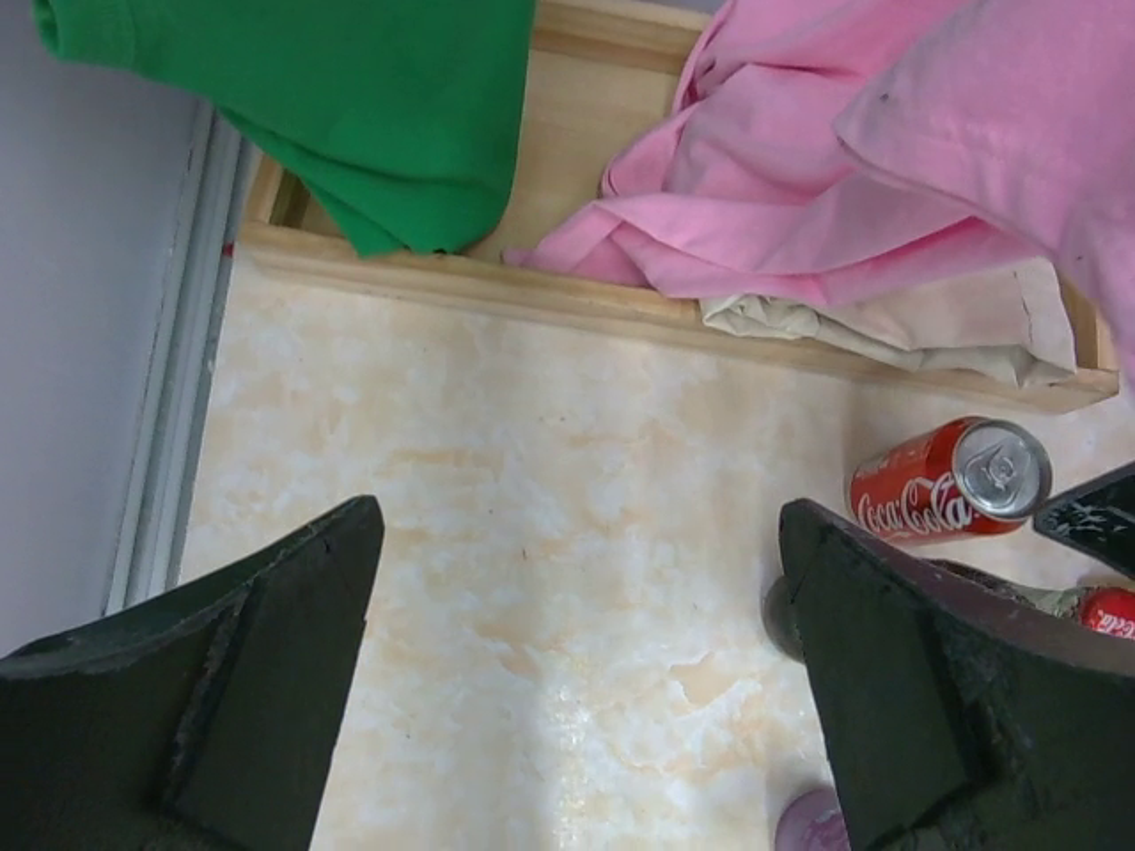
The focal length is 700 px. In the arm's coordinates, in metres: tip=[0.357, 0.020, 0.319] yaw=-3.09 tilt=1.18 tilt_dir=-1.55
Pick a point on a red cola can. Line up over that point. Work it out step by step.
Red cola can: pixel (976, 477)
Spot straight below the gripper: (556, 602)
Gap right in the image ≈ 0.214 m
Gap up in the image ≈ 0.054 m
Image right, in the arm's axes = (cos(yaw), sin(yaw)) = (cos(-3.09), sin(-3.09)) = (-0.999, -0.052)
Image up, in the arm's axes = (-sin(yaw), cos(yaw)) = (0.052, -0.999)
Move = gap right * image right + gap up * image up = 0.214 * (-0.999, -0.052) + 0.054 * (0.052, -0.999) = (-0.211, -0.065) m
Target = tip + move = (0.357, 0.020) + (-0.211, -0.065) = (0.146, -0.045) m
Length of the move = sqrt((-0.211)^2 + (-0.065)^2) = 0.221 m
Lined up to begin with (within 0.02 m)? 0.221 >= 0.02, so no
